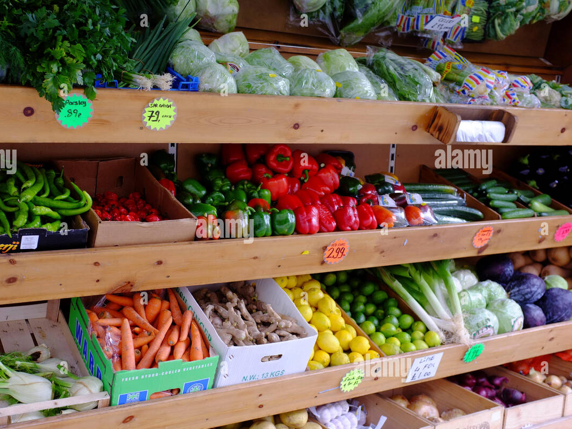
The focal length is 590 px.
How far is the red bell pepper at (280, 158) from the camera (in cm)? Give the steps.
Edge pixels: (279, 143), (279, 173)
True size ≈ 14.7 cm
Apparent size = 173 - 143 = 30 px
Distance from the camera = focal length * true size / apparent size = 590 * 14.7 / 30 = 289.1 cm
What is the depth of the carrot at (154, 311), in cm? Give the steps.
Edge pixels: (158, 297), (147, 321)
True size ≈ 11.6 cm
Apparent size = sqrt((158 - 147)^2 + (321 - 297)^2) = 26 px
Distance from the camera = focal length * true size / apparent size = 590 * 11.6 / 26 = 263.2 cm
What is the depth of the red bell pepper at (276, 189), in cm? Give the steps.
Edge pixels: (261, 186), (289, 186)
True size ≈ 13.9 cm
Apparent size = 289 - 261 = 28 px
Distance from the camera = focal length * true size / apparent size = 590 * 13.9 / 28 = 292.9 cm
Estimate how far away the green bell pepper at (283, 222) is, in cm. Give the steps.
Edge pixels: (283, 209), (283, 235)
True size ≈ 11.3 cm
Apparent size = 235 - 209 = 26 px
Distance from the camera = focal length * true size / apparent size = 590 * 11.3 / 26 = 256.4 cm
